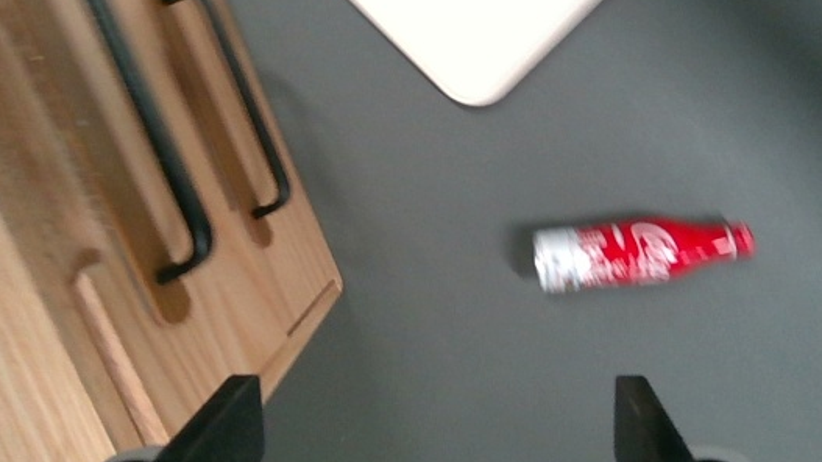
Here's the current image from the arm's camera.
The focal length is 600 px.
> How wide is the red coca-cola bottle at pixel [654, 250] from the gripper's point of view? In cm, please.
6 centimetres
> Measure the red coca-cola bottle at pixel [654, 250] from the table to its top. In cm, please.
4 centimetres
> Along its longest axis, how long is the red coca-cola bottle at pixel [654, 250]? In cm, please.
20 centimetres
